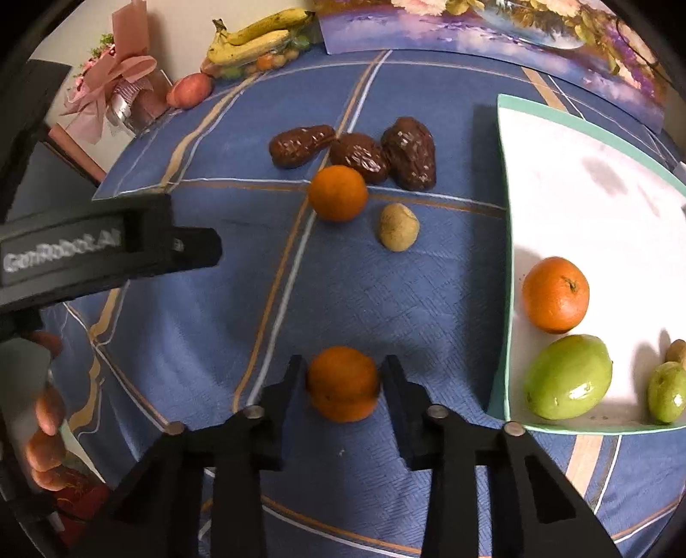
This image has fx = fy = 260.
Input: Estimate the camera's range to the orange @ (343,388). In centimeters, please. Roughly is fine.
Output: 11 cm
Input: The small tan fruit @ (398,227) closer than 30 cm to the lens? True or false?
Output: True
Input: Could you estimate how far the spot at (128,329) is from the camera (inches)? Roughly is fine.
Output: 7 in
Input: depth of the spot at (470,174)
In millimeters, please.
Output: 153 mm
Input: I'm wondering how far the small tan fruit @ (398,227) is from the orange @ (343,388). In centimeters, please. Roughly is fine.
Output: 9 cm
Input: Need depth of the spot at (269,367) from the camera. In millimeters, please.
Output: 144 mm
